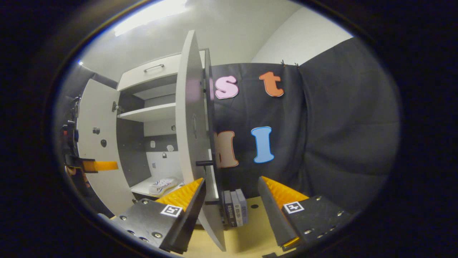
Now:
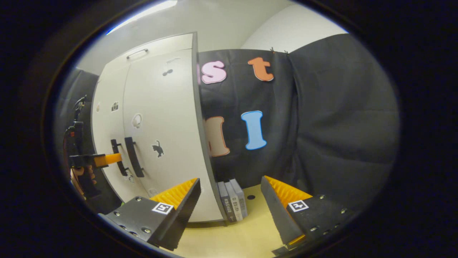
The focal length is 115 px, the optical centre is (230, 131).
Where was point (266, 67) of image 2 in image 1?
[276, 82]
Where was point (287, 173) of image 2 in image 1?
[293, 185]
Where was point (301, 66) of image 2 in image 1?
[310, 79]
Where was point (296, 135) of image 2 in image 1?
[304, 150]
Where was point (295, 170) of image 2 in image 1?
[301, 183]
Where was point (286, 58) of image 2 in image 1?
[296, 71]
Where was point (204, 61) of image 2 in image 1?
[217, 76]
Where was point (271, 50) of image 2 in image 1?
[282, 63]
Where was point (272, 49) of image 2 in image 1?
[282, 62]
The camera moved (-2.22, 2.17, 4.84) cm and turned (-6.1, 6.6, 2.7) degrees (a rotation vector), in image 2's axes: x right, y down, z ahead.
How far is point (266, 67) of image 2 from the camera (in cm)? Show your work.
Same point in image 1: (276, 82)
Lens distortion: too large to triangulate
Depth by eye ≈ 83.1 cm
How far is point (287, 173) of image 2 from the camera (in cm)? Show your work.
Same point in image 1: (293, 185)
Lens distortion: too large to triangulate
Depth by eye ≈ 91.3 cm
